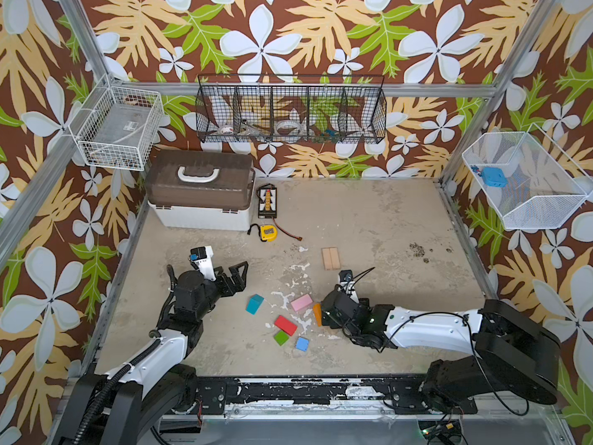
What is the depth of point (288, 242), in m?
1.05
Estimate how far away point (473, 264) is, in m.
1.02
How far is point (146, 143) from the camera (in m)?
0.85
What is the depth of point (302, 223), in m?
1.09
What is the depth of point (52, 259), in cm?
72.9
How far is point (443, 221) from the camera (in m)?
1.12
